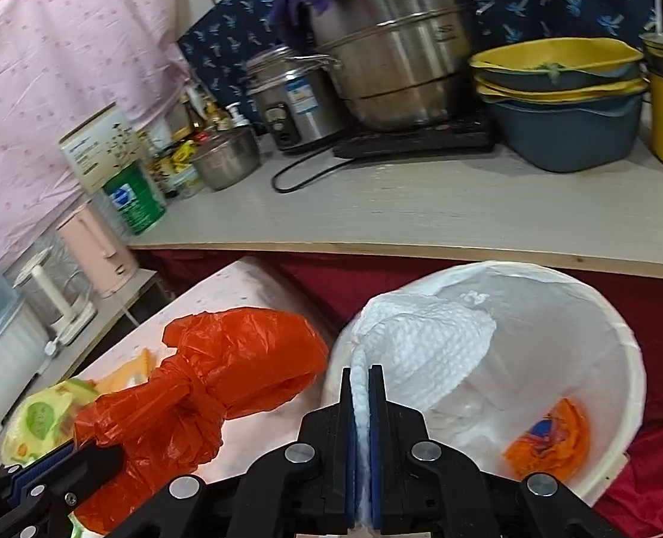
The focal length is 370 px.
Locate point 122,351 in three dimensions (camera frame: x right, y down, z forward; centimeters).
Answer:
(-35.5, 13.3, 54.3)

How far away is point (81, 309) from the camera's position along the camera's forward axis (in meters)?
0.817

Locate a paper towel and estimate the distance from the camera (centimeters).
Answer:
(430, 347), 14.8 centimeters

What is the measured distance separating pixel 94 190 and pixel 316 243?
2.559 ft

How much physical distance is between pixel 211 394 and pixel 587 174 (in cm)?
44.7

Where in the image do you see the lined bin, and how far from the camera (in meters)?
(624,365), 0.198 meters

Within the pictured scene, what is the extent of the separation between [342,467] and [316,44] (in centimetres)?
62.3

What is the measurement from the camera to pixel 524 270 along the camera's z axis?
30.5 cm

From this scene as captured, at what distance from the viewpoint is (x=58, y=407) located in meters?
0.337

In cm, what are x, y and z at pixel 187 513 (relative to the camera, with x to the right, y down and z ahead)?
(-3.0, 4.7, 5.7)

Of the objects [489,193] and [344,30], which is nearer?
[489,193]

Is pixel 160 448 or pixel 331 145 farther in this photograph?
pixel 331 145

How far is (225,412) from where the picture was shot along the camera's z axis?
0.525 feet

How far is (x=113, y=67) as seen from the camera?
3.144ft

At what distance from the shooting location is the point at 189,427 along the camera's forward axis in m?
0.145

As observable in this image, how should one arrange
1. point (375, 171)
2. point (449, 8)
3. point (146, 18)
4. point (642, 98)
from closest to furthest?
point (642, 98), point (449, 8), point (375, 171), point (146, 18)

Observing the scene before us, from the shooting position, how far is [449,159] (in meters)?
0.515

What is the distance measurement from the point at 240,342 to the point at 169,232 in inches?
29.72

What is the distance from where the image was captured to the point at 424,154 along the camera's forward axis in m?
0.563
